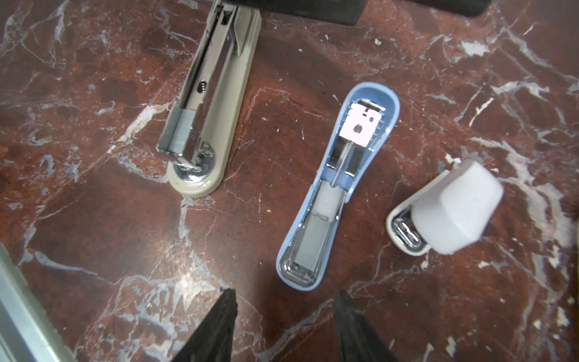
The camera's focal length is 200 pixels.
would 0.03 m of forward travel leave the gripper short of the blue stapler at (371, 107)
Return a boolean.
true

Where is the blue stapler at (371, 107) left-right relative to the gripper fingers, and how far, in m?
Close to 0.047 m right.

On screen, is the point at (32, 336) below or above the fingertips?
In the image, the point at (32, 336) is below the fingertips.

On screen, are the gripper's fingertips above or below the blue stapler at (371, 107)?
The gripper's fingertips appear below the blue stapler at (371, 107) in the photo.

